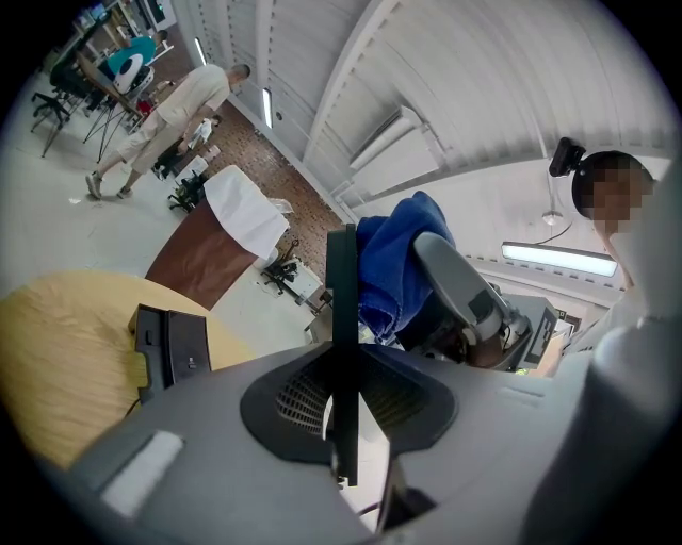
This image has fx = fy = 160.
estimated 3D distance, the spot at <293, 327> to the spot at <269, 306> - 55 cm
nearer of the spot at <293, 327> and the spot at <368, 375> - the spot at <368, 375>
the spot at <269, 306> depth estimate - 248 cm
